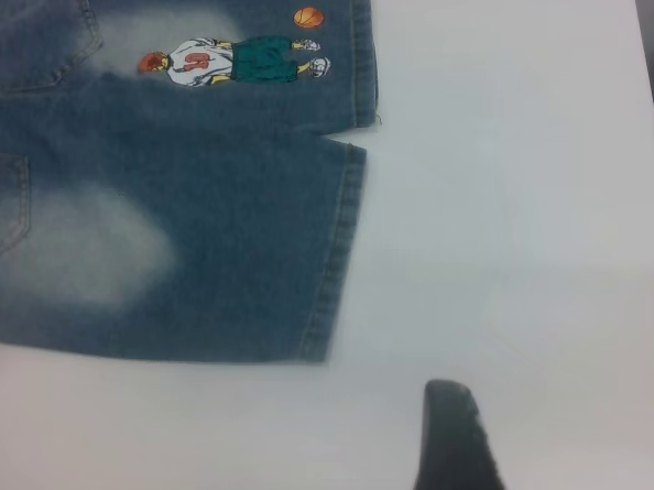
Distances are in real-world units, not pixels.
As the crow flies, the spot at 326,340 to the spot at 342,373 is 0.025 m.
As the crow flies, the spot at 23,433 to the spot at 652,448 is 0.385 m.
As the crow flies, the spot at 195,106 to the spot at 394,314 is 0.258 m.
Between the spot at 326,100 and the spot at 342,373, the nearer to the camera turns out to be the spot at 342,373.
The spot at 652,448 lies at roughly 0.402 m from the camera.
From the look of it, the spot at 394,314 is 0.453 m from the camera.
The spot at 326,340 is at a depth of 0.445 m.
